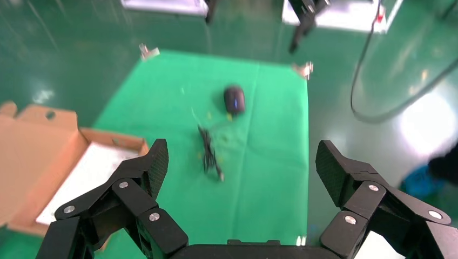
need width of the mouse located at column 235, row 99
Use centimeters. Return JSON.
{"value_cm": 5.3}
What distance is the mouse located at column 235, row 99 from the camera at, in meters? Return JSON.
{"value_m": 0.616}
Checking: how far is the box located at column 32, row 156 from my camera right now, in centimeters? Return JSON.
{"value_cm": 53.1}
